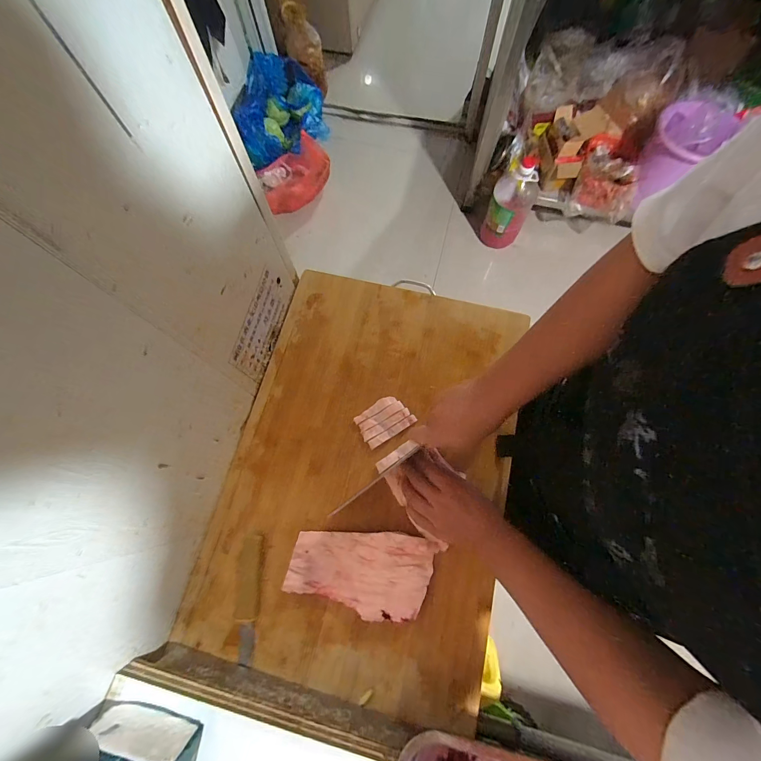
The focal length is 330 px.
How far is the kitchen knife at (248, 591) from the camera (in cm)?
42.6
